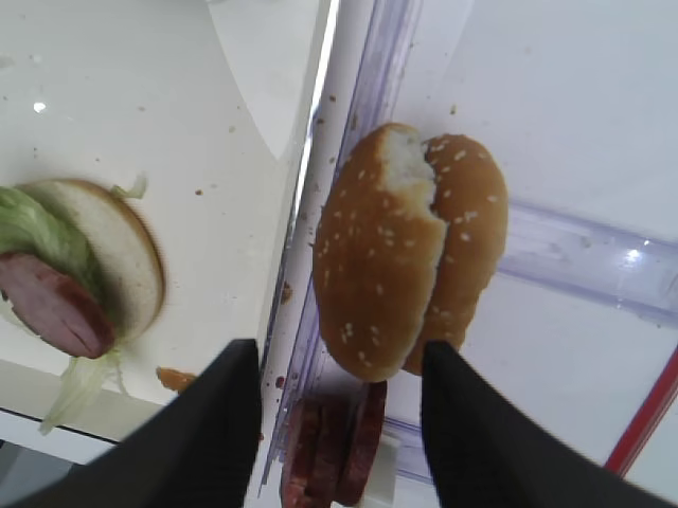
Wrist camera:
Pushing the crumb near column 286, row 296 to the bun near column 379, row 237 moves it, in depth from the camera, closer
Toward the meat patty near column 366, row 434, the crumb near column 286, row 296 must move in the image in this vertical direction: down.
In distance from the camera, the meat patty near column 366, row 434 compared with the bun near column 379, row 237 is farther.
